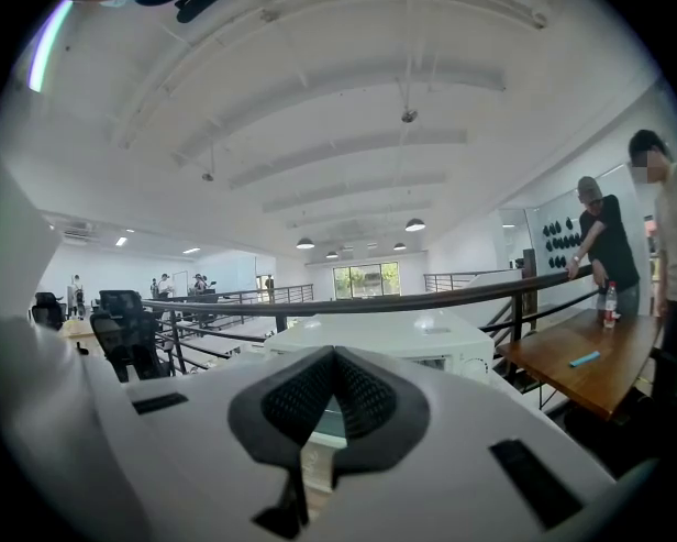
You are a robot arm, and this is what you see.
the toaster oven near <369, 332> depth (from camera): 0.33 metres
distance the surface at <441, 150> to the toaster oven near <369, 332>: 4.13 metres
shallower of the surface at <264, 194> and the surface at <297, 233>: The surface at <264, 194>
measured distance the surface at <282, 229> to the surface at <320, 283>: 2.71 metres
larger camera distance the surface at <441, 150> or the surface at <368, 250>: The surface at <368, 250>
deeper object, the surface at <320, 283> vs the surface at <282, 229>: The surface at <320, 283>
the surface at <313, 281> camera distance: 7.19 metres
